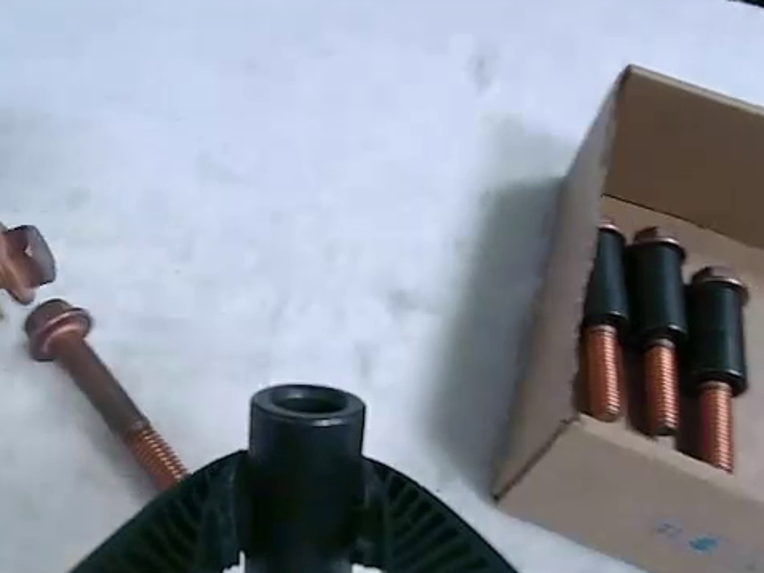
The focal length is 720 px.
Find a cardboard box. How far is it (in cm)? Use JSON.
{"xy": [577, 462], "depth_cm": 17.0}
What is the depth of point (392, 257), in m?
0.25
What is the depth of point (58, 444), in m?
0.20
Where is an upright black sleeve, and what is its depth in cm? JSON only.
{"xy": [306, 462], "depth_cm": 11.7}
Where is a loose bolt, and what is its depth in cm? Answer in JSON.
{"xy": [103, 385], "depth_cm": 19.9}
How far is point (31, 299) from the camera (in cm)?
17.3
